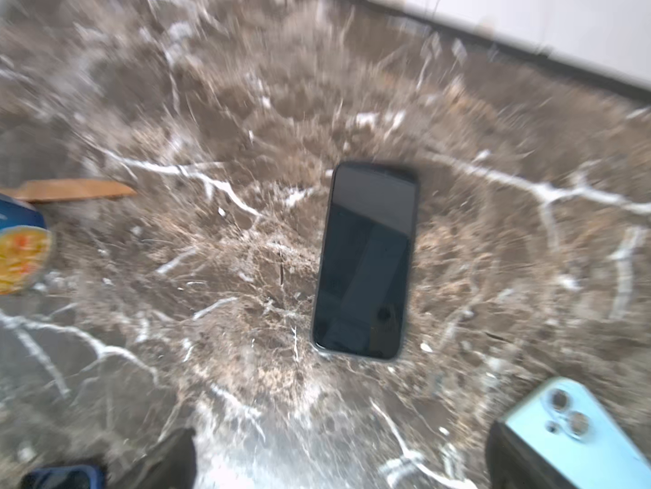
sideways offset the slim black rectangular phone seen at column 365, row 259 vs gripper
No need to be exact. Right by 2 centimetres
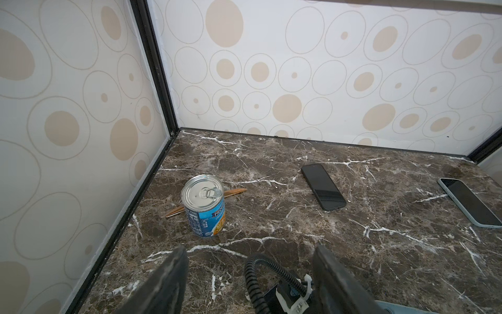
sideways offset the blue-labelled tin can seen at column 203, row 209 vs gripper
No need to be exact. Left by 8 centimetres
